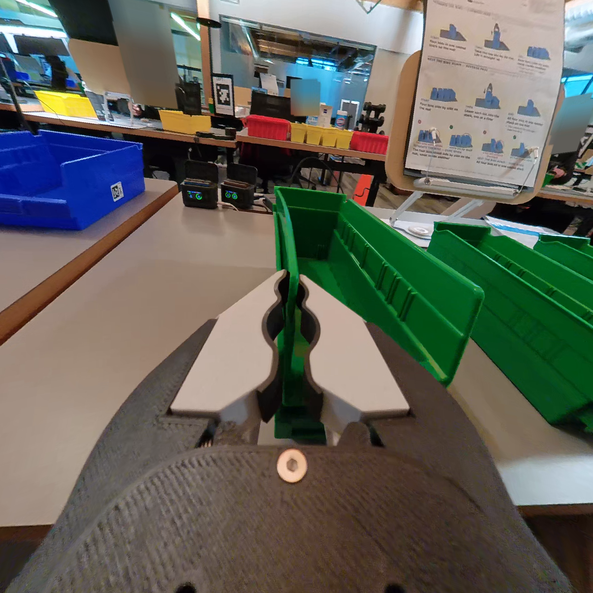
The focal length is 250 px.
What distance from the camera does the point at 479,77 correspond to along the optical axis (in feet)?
1.51

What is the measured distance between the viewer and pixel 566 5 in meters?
4.40

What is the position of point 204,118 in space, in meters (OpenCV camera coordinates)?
(-0.614, -1.189, 1.658)

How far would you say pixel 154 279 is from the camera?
0.35 metres

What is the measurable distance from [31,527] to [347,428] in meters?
0.21

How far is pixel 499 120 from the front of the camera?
47.4 centimetres

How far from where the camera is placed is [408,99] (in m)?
0.46

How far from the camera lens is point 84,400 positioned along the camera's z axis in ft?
0.68

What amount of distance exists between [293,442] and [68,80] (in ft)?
11.33

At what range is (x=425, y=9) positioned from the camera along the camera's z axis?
0.44m

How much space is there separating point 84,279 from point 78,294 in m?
0.04

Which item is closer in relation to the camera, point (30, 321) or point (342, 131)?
point (30, 321)

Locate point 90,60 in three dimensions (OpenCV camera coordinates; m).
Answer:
(-1.118, -1.286, 1.354)

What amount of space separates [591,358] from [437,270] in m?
0.18

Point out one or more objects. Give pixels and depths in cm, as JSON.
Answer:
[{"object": "blue bin", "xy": [73, 182], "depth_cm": 38.0}, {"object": "stand", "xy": [405, 124], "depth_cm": 46.5}, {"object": "long green bin", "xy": [378, 282], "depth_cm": 23.4}]

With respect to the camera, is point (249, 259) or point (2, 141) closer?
point (249, 259)

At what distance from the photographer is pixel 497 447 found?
22.1 cm

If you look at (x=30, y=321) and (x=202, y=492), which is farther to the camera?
(x=30, y=321)
